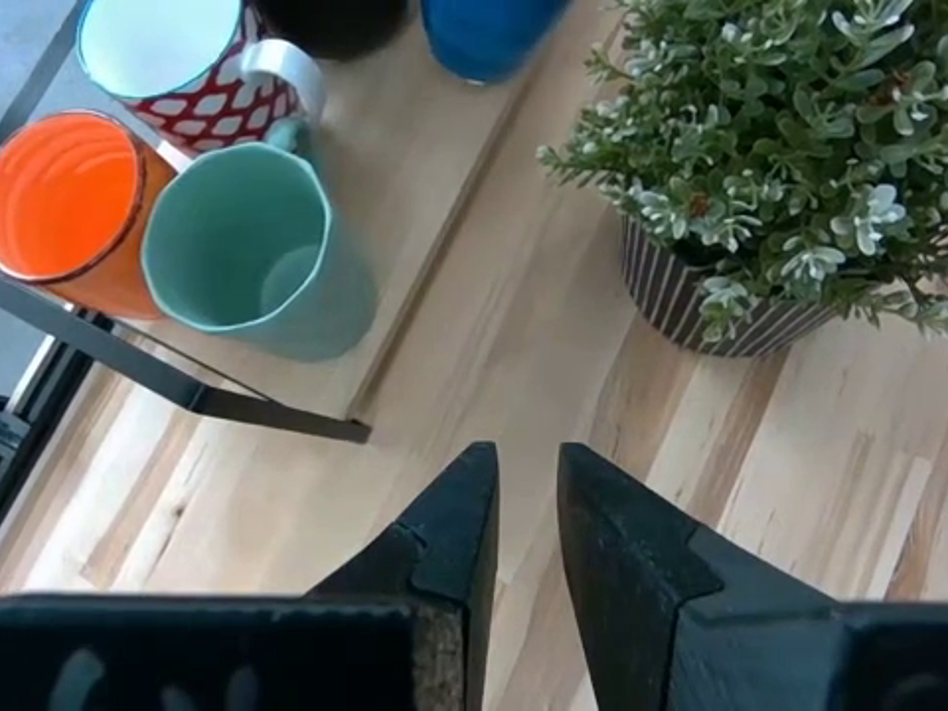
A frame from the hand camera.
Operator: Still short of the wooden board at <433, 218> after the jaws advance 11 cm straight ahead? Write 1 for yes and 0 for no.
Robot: 1
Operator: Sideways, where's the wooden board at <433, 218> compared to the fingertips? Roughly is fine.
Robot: Roughly 4 cm left for the wooden board at <433, 218>.
